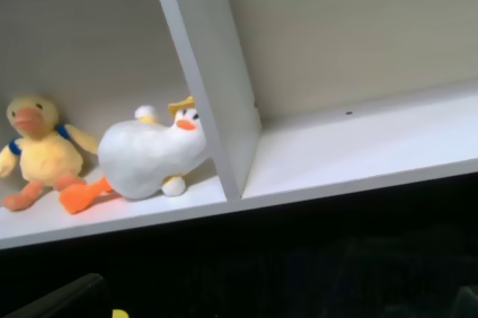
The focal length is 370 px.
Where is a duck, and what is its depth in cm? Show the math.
Location: (43, 150)
Endpoints: (34, 202), (57, 109)
Span in pixels = sqrt((57 - 34)^2 + (202 - 109)^2) = 96 px
Actual span ≈ 11.2 cm
Depth = focal length * actual span / span in pixels = 370 * 11.2 / 96 = 43.2 cm
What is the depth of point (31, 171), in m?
0.417
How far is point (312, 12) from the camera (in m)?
0.430
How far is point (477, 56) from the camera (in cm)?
45.3
